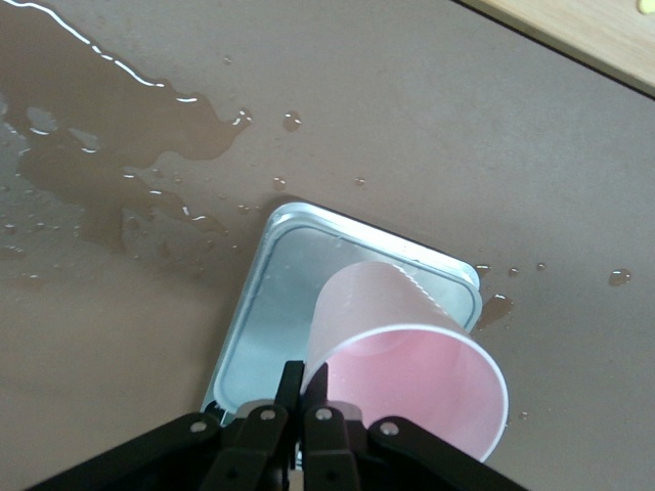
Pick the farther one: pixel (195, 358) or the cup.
pixel (195, 358)

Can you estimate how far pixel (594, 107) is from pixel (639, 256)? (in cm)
Roughly 11.6 cm.

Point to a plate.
(268, 297)

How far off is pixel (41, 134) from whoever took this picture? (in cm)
I'd estimate 23.5 cm.

